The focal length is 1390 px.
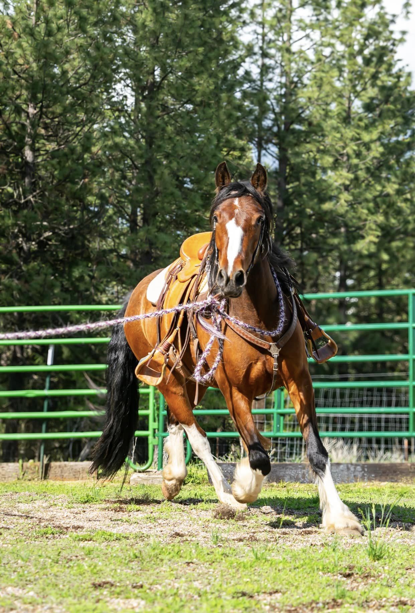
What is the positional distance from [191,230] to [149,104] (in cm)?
225

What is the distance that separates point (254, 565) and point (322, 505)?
206 cm

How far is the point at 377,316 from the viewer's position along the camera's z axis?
3806cm

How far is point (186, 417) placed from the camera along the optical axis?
11203 mm

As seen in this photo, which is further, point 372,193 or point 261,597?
point 372,193

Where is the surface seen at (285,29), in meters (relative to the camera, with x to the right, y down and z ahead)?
(1.83, -6.48, 32.47)

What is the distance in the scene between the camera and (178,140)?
23.4 m

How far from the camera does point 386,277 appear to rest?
3872cm

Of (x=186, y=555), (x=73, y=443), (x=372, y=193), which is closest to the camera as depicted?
(x=186, y=555)

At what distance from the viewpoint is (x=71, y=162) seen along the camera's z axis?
21.9 metres

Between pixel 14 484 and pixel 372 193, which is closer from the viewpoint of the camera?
pixel 14 484

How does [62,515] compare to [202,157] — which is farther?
[202,157]

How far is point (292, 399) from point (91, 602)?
13.3 ft

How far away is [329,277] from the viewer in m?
38.5

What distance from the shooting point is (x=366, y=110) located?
35469 millimetres

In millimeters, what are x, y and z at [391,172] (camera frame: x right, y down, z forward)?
(4510, -3289, 34000)

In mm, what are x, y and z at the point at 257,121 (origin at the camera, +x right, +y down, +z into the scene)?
(1058, -3942, 29562)

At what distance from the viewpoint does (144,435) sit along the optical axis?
1516 centimetres

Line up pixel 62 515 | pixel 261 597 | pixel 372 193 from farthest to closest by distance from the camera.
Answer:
pixel 372 193 → pixel 62 515 → pixel 261 597

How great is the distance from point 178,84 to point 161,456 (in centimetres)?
1004

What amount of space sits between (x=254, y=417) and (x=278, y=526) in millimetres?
10980

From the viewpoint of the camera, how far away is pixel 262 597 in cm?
568

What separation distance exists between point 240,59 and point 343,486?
613 inches
